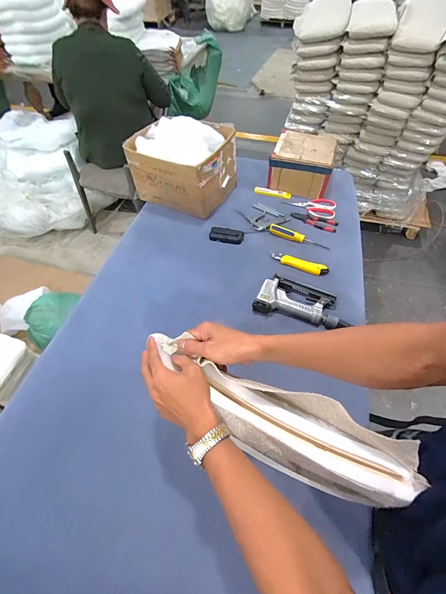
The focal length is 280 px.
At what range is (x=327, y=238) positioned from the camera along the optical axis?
0.924 metres

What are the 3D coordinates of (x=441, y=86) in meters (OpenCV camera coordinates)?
(1.013, -0.973, 1.312)

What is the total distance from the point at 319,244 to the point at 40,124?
2343mm

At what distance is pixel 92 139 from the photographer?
5.595 ft

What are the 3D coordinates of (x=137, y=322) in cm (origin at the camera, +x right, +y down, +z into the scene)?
(-23.2, 7.1, 77.5)

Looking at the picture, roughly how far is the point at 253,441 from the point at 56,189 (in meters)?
2.233

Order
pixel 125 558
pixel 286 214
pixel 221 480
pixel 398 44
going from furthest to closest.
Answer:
pixel 398 44
pixel 286 214
pixel 125 558
pixel 221 480

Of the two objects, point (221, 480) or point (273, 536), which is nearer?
point (273, 536)

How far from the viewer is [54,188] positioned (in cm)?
201.8

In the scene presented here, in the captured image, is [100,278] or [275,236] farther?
[275,236]

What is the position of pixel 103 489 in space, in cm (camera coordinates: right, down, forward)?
(-26.4, 42.6, 62.6)

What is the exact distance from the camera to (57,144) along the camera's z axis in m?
2.025

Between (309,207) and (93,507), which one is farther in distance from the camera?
(309,207)

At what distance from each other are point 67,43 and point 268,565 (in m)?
2.050

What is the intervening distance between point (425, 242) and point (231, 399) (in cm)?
222.2

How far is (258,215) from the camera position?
38.24 inches

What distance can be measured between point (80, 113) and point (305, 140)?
138.7 centimetres

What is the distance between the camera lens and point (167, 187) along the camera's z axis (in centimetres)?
93.8

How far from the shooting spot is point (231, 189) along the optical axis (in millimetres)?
1070

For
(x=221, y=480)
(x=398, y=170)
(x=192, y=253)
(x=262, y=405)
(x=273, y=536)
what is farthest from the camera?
(x=398, y=170)

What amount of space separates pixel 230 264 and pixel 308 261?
0.774 ft

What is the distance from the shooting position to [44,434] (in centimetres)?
63.7

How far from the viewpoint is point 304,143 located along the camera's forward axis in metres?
1.022
